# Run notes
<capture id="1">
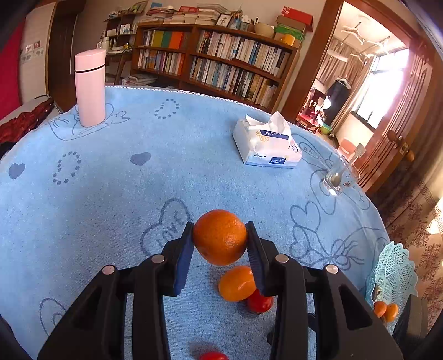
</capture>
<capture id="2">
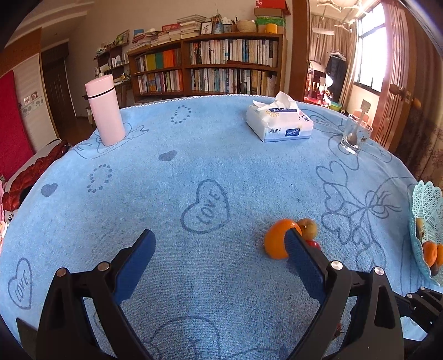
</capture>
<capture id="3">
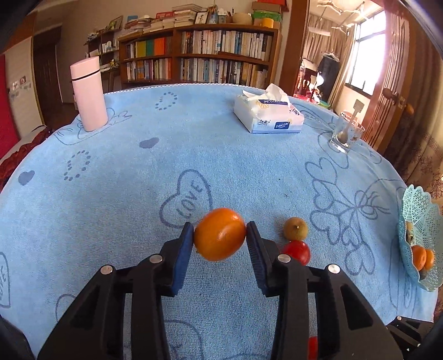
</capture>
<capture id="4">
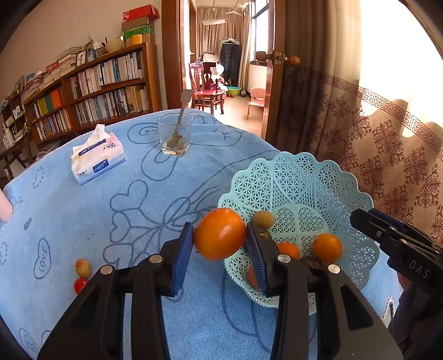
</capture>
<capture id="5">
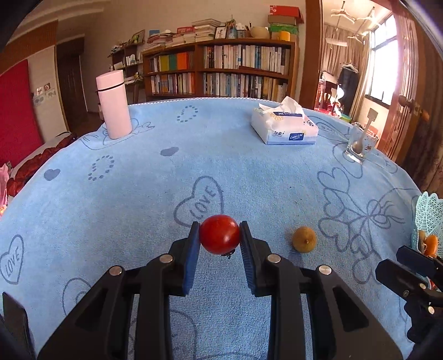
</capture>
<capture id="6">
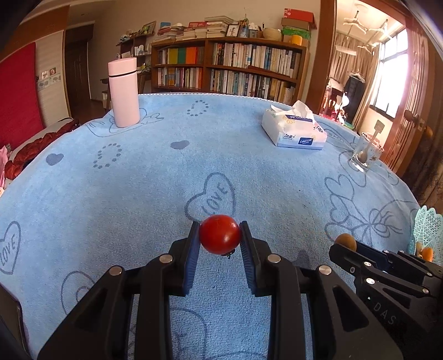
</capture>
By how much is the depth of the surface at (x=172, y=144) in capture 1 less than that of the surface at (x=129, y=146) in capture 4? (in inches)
3.7 inches

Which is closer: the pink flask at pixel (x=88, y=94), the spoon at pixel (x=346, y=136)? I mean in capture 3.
the pink flask

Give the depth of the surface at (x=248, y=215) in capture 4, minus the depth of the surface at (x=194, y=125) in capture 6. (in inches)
-4.4 inches

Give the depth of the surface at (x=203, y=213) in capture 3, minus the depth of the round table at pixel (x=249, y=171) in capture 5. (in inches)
-2.6 inches

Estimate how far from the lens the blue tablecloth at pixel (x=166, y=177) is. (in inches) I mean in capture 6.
about 8.6 inches

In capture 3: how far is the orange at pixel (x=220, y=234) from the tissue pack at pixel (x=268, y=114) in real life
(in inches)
about 9.7 inches

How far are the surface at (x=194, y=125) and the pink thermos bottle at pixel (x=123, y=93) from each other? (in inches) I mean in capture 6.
about 6.8 inches

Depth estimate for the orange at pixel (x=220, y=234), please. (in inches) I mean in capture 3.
about 4.3 inches

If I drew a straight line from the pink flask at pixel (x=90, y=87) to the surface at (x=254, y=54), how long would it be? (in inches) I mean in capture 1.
about 45.1 inches

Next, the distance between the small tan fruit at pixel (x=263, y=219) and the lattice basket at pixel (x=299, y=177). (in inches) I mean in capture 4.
about 3.7 inches

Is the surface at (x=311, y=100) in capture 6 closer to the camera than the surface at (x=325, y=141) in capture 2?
nope

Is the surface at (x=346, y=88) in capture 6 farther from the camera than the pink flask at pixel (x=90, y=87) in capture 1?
yep

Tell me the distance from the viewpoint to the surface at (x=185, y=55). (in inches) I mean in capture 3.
about 42.9 inches

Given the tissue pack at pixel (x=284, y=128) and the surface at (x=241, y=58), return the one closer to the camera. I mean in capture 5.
the tissue pack at pixel (x=284, y=128)

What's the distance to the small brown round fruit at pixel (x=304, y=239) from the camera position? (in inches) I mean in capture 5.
about 5.7 inches

